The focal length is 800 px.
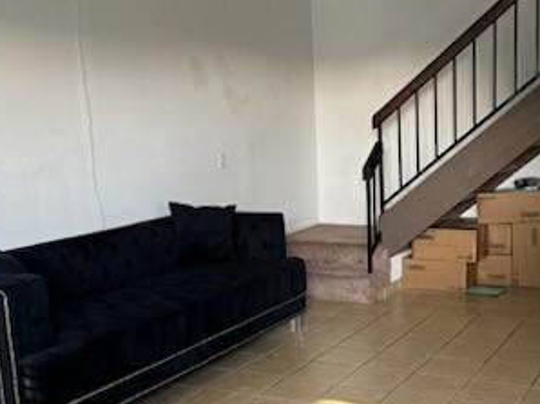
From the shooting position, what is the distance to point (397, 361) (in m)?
4.62

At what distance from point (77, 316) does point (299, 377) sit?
1.26m

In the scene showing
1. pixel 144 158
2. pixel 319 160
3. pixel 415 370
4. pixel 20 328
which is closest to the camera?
pixel 20 328

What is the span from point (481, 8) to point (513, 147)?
147 cm

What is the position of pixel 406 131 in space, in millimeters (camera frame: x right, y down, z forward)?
(1206, -619, 7047)

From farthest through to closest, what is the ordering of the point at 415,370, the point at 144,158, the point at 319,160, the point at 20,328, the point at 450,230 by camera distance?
1. the point at 319,160
2. the point at 450,230
3. the point at 144,158
4. the point at 415,370
5. the point at 20,328

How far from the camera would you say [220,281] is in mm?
4672

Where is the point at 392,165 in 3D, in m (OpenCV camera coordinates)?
(1.10, -0.32, 7.16)

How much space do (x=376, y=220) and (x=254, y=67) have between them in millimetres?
1569

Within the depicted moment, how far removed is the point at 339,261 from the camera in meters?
6.23

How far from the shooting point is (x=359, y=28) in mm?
7151

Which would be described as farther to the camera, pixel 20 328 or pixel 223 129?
pixel 223 129

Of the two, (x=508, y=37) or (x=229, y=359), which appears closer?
(x=229, y=359)

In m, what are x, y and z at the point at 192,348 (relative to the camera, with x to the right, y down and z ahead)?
(-0.40, 0.78, 4.25)

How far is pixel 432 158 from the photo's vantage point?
22.4 ft

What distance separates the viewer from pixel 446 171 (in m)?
6.01

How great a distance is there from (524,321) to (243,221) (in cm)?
200

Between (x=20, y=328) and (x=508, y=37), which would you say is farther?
(x=508, y=37)

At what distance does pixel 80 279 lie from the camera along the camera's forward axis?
447 centimetres

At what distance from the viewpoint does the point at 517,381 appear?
4164 millimetres

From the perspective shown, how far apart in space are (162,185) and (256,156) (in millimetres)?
1256

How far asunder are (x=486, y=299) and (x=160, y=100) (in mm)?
2766

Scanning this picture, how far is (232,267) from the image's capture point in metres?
5.04
